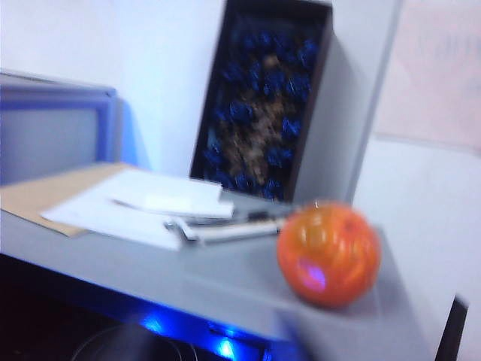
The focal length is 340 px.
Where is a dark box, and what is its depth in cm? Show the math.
Location: (273, 45)
Endpoints: (210, 82), (313, 104)
Apparent size = sqrt((313 - 210)^2 + (104 - 82)^2) = 105 px
True size: about 21.5 cm
Depth = focal length * true size / apparent size = 340 * 21.5 / 105 = 69.6 cm
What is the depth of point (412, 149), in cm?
55.3
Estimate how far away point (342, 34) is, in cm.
70.9
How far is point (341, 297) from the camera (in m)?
0.24
